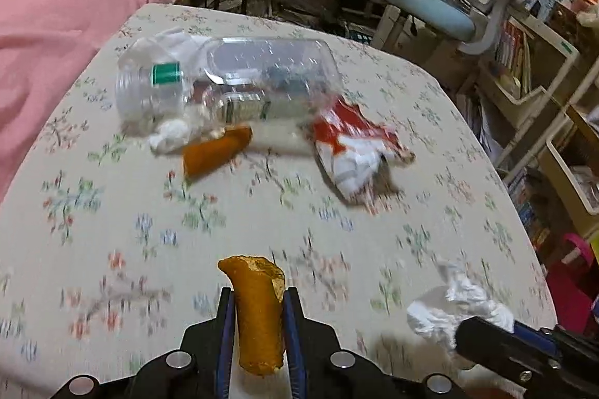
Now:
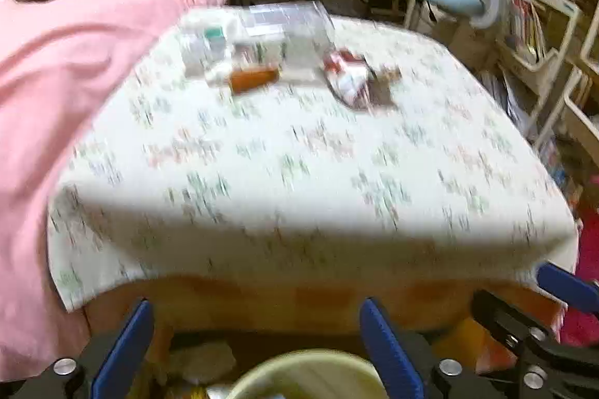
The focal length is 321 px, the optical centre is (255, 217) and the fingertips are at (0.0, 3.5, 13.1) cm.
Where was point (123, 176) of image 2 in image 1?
[40, 349]
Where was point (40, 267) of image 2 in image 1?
out of view
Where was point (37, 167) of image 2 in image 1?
out of view
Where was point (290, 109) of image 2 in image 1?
[266, 208]
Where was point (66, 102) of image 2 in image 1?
out of view
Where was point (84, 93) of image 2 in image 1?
out of view
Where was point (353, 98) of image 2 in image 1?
[352, 194]
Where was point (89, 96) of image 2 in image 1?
out of view
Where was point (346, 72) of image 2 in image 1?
[346, 150]
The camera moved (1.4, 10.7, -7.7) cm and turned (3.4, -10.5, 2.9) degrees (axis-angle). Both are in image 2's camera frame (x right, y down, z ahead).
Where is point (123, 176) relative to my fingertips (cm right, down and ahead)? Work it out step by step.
In image 1: (40, 349)
Lens distortion: too large to triangulate
Estimated depth ≈ 21.3 cm
Right of the camera ≈ -9.3 cm
Down from the camera ≈ -2.9 cm
Offset = (right, down, depth) − fingertips = (-9.3, -2.9, 21.3) − (0.0, 3.5, 13.1) = (-9.3, -6.4, 8.2) cm
If I closed now, would that point be between the fingertips? no
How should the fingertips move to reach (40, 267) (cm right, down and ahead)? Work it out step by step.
In image 1: out of view, so can't triangulate
Estimated depth ≈ 18.5 cm
Right of the camera ≈ -15.0 cm
Down from the camera ≈ 3.4 cm
Offset = (right, down, depth) − fingertips = (-15.0, 3.4, 18.5) − (0.0, 3.5, 13.1) = (-15.0, -0.1, 5.4) cm
If I closed now, would that point be between the fingertips? no
